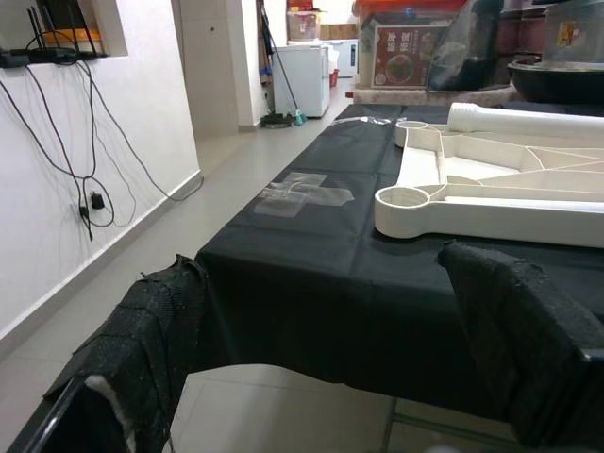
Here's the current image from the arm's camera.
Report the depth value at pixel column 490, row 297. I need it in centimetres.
The depth is 8.0 centimetres.
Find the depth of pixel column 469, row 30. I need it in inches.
Pixel column 469, row 30 sits about 47.7 inches away.
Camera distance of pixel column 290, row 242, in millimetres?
That's 377 millimetres.
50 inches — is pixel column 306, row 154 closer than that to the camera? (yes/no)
Yes
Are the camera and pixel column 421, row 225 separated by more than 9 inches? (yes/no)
Yes
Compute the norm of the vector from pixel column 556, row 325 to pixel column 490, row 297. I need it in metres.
About 0.017 metres apart.
